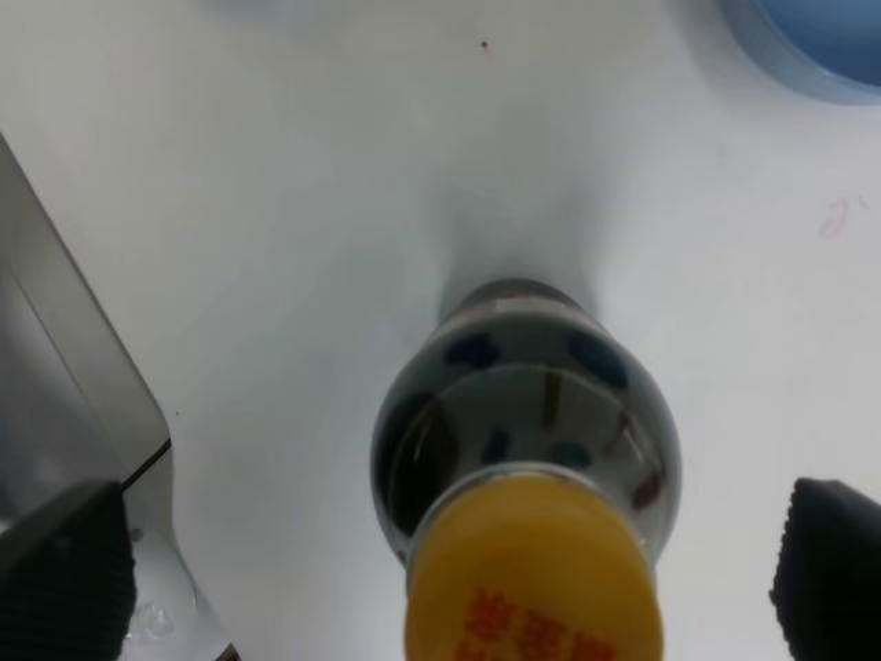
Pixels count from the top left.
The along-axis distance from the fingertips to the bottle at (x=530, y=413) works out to 3 cm.
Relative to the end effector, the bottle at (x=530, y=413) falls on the right.
